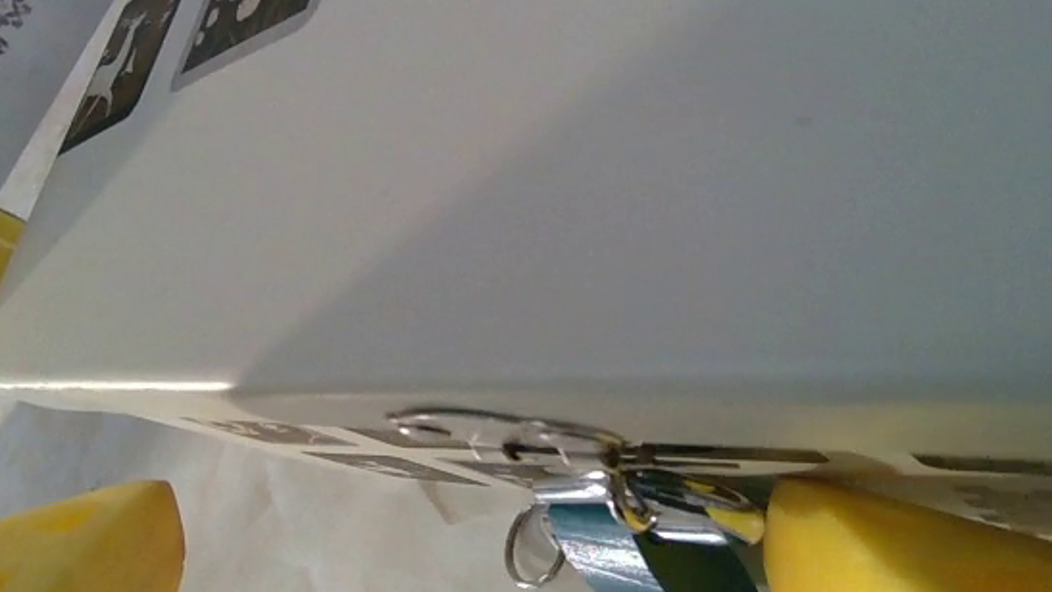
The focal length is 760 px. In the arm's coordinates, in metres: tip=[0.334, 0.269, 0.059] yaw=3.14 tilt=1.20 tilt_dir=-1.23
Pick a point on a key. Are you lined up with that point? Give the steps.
Key: at (647, 562)
Going straight down, the gripper lands at: (476, 518)
Error right in the picture: about 0.017 m
Error up in the picture: about -0.005 m
Picture right, in the arm's axes = (cos(yaw), sin(yaw)) = (cos(3.14), sin(3.14)) = (-1.000, 0.002)
Picture up, in the arm's axes = (-sin(yaw), cos(yaw)) = (-0.002, -1.000)
Move = error right * picture right + error up * picture up = 0.017 * (-1.000, 0.002) + (-0.005) * (-0.002, -1.000) = (-0.017, 0.005) m
New position = tip + move = (0.334, 0.269) + (-0.017, 0.005) = (0.317, 0.274) m
Length of the move = sqrt((-0.017)^2 + 0.005^2) = 0.018 m
Lined up (within 0.02 m)? 0.018 < 0.02, so yes
